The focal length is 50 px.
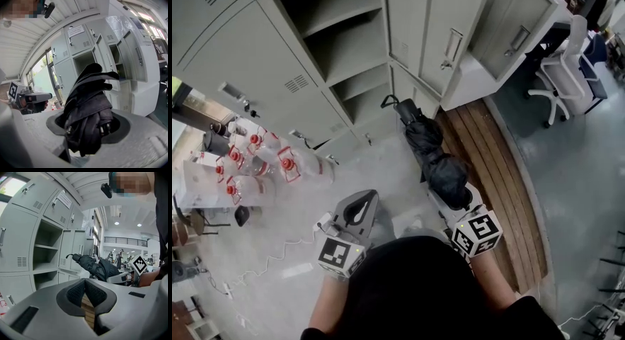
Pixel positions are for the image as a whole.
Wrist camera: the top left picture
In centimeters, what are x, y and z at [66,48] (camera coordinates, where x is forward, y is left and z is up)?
(56.4, 23.9, 46.6)

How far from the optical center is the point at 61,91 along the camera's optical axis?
0.701 m

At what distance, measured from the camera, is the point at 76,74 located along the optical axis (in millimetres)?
597

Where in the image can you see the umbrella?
[88, 114]

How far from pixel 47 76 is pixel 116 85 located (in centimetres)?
222.5

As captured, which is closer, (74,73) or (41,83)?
(74,73)

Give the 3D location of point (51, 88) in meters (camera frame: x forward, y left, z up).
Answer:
(1.785, 1.285, -0.167)

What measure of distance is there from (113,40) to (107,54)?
1.158ft

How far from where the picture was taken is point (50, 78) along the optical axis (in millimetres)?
1573

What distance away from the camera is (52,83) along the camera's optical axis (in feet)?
5.210

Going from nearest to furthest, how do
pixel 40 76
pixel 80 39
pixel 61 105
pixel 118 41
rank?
1. pixel 118 41
2. pixel 80 39
3. pixel 61 105
4. pixel 40 76

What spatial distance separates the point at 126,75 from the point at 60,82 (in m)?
0.859

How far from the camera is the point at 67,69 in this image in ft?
2.016

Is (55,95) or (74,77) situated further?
(55,95)

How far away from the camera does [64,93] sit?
697 millimetres

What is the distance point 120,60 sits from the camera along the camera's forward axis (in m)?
0.492

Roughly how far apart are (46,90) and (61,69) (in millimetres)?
1927

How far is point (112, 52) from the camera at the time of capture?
0.564 m
